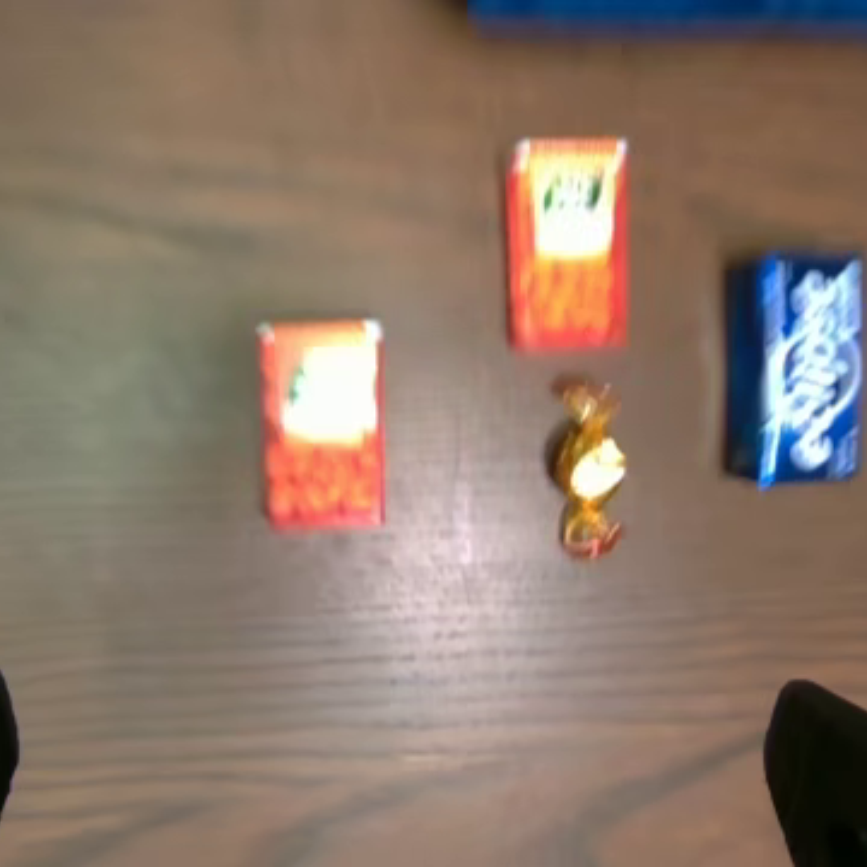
Horizontally in the photo, is the path from the orange pack at (569, 290) to the blue pack at (793, 299) to the right or to the left? right
If the gripper moves 13 cm straight forward, do its fingertips undershoot the position level with the orange pack at (569, 290)? (Y/N) Y
